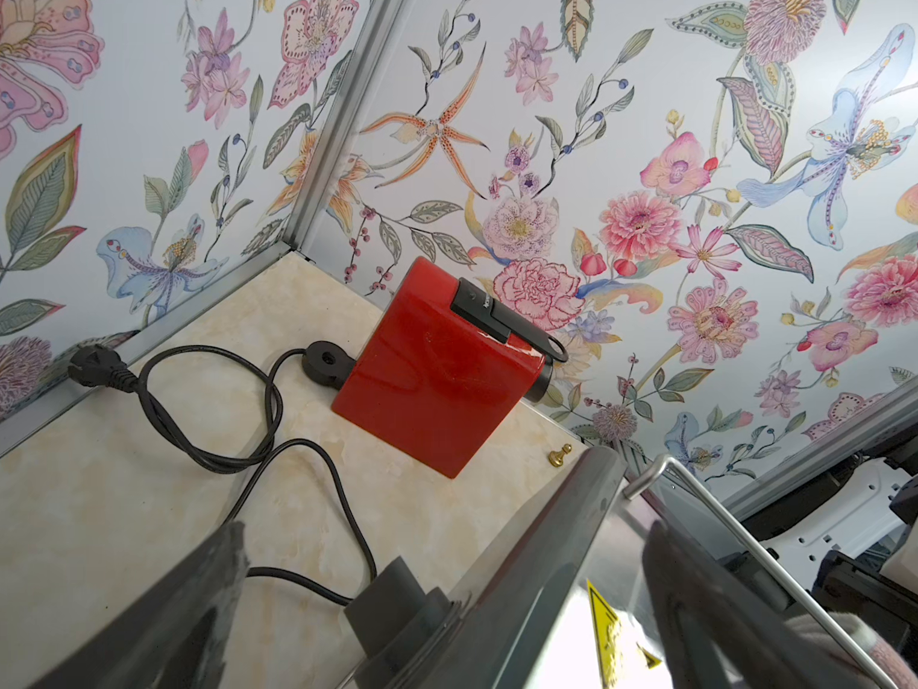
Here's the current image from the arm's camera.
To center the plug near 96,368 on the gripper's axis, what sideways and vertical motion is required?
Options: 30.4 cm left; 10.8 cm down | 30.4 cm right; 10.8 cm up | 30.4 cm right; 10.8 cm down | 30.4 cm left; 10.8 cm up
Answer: 30.4 cm left; 10.8 cm down
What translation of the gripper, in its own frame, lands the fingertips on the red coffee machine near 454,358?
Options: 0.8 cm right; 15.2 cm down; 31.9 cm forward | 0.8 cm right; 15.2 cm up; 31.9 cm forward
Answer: 0.8 cm right; 15.2 cm down; 31.9 cm forward
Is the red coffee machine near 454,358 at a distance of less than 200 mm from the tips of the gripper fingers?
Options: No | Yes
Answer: No
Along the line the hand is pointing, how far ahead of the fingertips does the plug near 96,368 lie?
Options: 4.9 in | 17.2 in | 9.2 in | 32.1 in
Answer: 9.2 in
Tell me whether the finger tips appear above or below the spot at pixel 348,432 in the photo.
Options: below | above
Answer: below
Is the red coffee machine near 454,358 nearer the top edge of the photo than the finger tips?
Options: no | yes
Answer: yes
